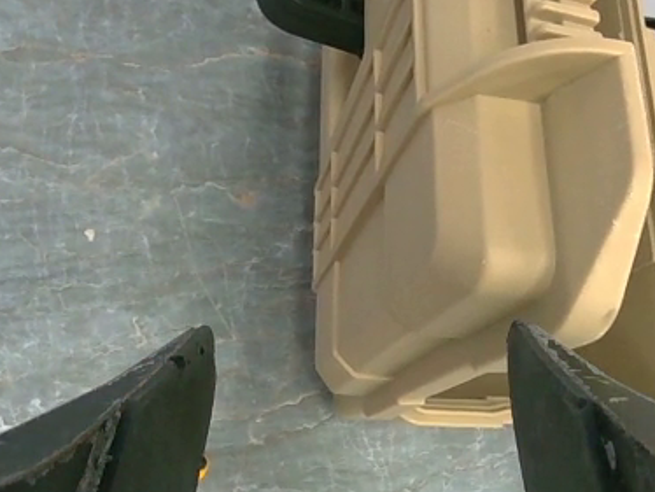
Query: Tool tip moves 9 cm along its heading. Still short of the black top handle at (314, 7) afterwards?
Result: yes
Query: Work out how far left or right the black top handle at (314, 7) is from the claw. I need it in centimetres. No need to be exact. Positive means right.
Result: -2
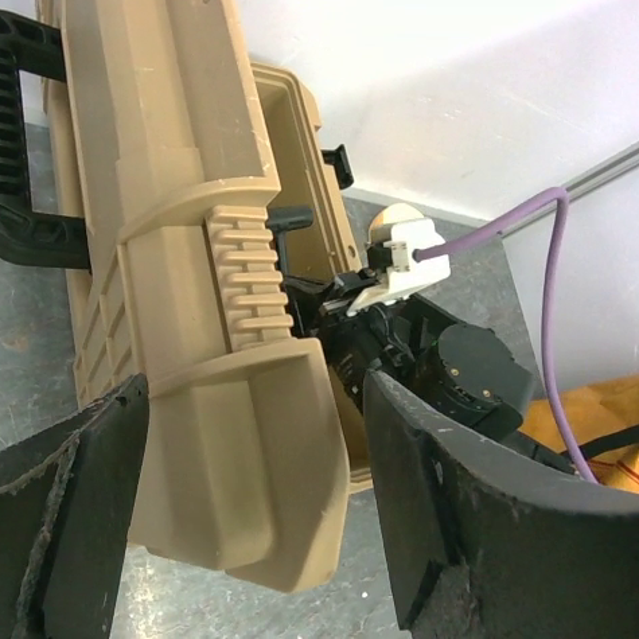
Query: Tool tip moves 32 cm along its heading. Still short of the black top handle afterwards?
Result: no
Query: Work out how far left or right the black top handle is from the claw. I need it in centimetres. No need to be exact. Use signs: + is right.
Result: -13
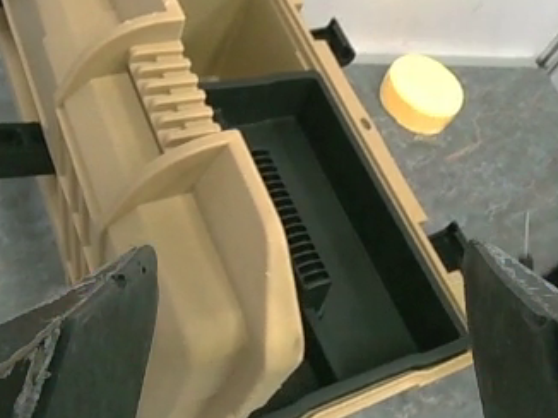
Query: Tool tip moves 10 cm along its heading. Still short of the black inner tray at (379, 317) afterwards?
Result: yes
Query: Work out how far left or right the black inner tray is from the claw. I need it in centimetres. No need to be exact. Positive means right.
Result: 5
